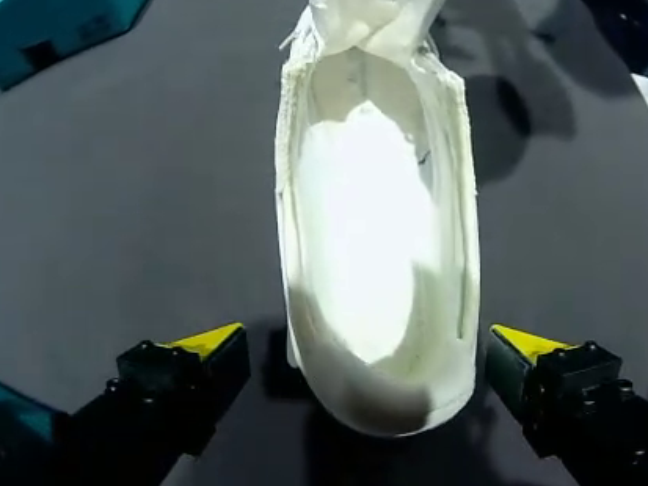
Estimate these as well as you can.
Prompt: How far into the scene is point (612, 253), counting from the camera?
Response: It's 19.0 centimetres away.

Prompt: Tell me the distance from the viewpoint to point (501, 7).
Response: Its depth is about 26.2 centimetres.

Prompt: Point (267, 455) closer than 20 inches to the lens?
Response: yep

